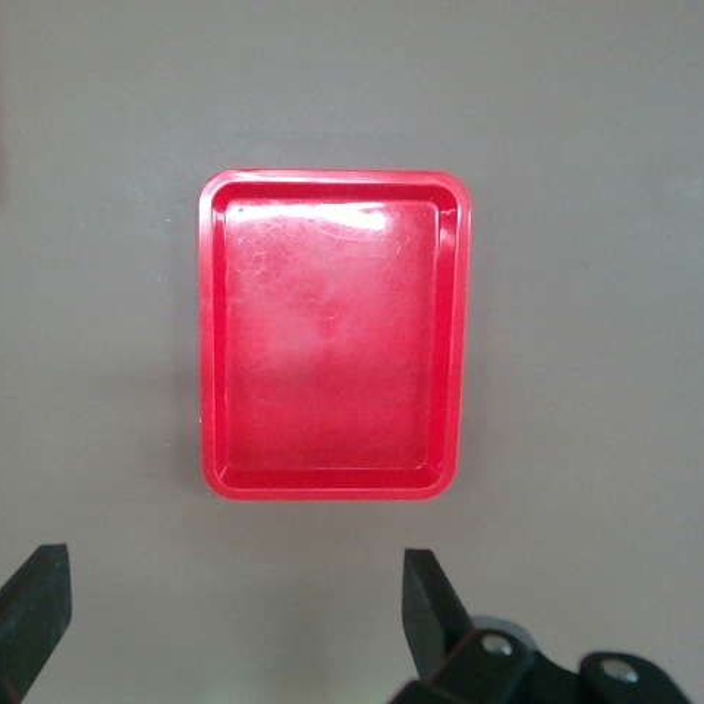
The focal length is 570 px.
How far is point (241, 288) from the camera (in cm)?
58.6
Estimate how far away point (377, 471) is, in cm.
61.6
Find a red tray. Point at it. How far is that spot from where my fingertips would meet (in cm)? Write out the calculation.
Where the fingertips would meet: at (242, 560), depth ≈ 16.4 cm
Red tray: at (336, 270), depth ≈ 58.4 cm
Ahead = object depth − fingertip depth = 58.4 − 16.4 = 42.0 cm
Right of the fingertips ≈ 7.0 cm
Down from the fingertips ≈ -14.6 cm
Straight-line distance = √(ahead² + right² + down²) = √(42.0² + 7.0² + (-14.6)²) = 45.0 cm
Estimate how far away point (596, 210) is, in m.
0.579
